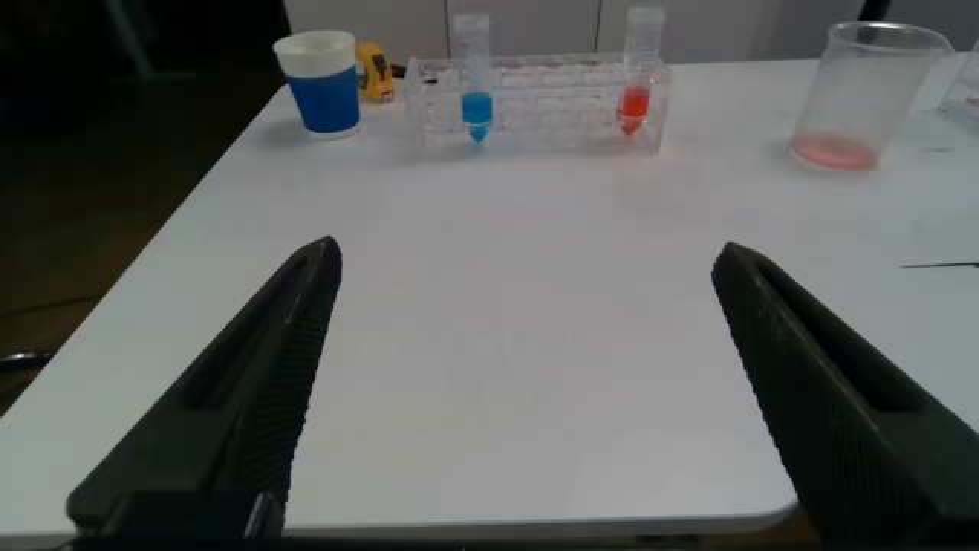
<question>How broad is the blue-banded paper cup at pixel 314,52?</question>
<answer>roughly 6.2 cm</answer>
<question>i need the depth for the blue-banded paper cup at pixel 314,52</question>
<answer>That's 45.5 cm.</answer>
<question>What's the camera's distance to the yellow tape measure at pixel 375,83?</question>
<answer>The yellow tape measure at pixel 375,83 sits about 58.1 cm away.</answer>
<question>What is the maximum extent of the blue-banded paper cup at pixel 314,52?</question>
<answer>About 10.7 cm, I think.</answer>
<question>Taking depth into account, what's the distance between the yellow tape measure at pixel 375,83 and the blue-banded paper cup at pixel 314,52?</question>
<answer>~13.1 cm</answer>
